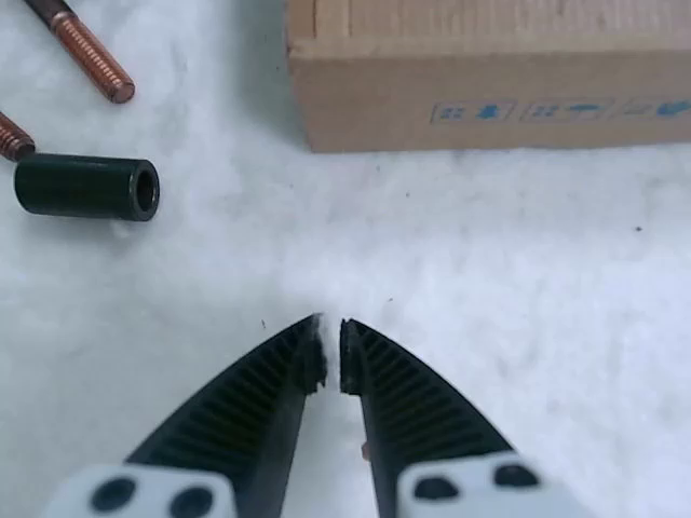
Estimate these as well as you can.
Depth of the spot at (x=43, y=492) from the viewer, in centimetres? -> ~14.6 cm
From this vantage point, how far off is the box wall at (x=486, y=76), in centimetres? -> ~11.8 cm
How far off is the sleeve at (x=87, y=187) from whoever took this picture, in centimetres? -> ~13.9 cm
does the spot at (x=576, y=339) exceed 25 cm in distance from the camera -> No
Which is farther from the spot the photo was taken from, the spot at (x=49, y=104) or the spot at (x=513, y=62)? -> The spot at (x=49, y=104)
